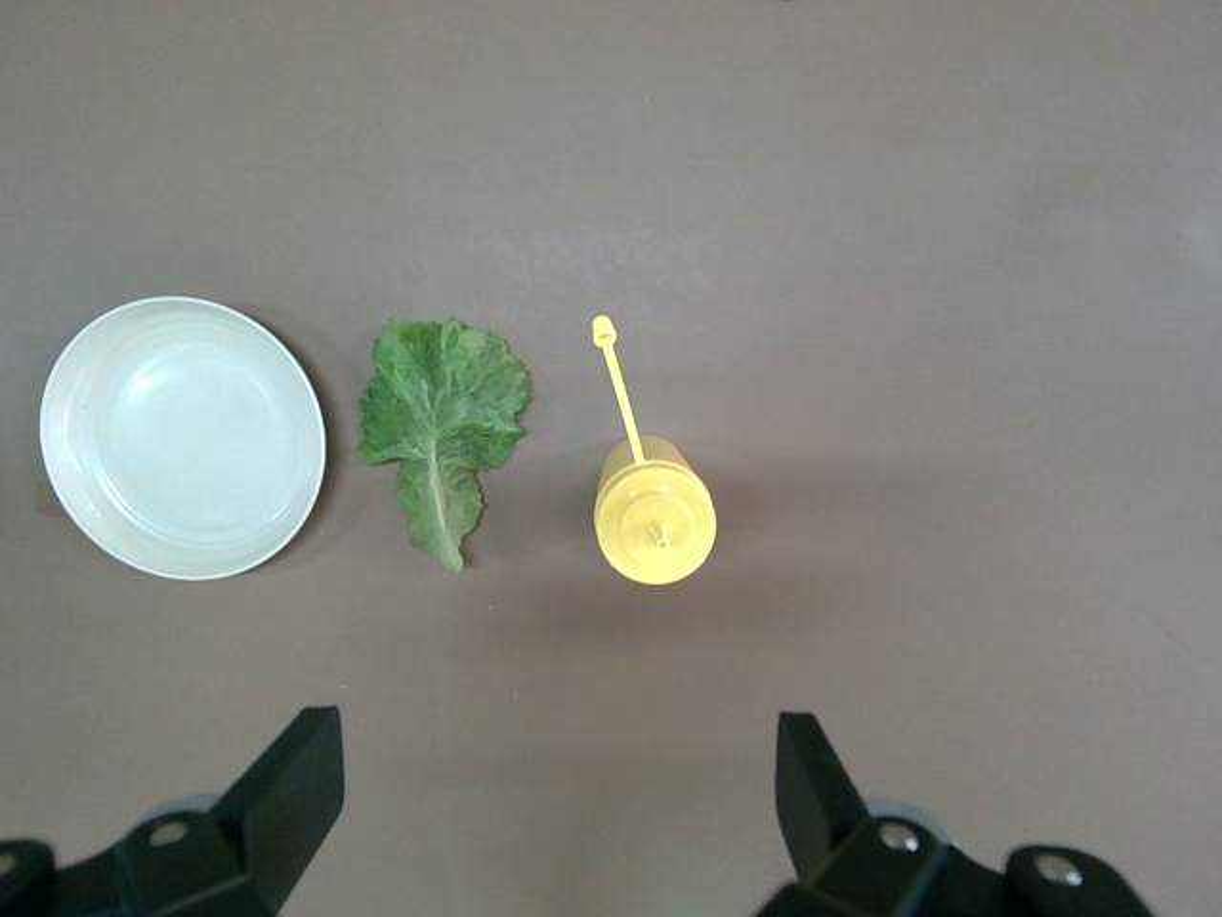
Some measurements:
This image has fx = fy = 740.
### The cream-white plate near column 184, row 438 less wide than 10 in?
yes

### The yellow squeeze bottle near column 655, row 520 or the cream-white plate near column 184, row 438: which one is nearer the camera?
the yellow squeeze bottle

### If you stretched a string from the cream-white plate near column 184, row 438 straight to the green lettuce leaf near column 447, row 392, how long would it be, in inches?
7.7 in

### Tell me the distance from the camera to the green lettuce leaf near column 447, row 392. (Unit: inches)
20.3 in

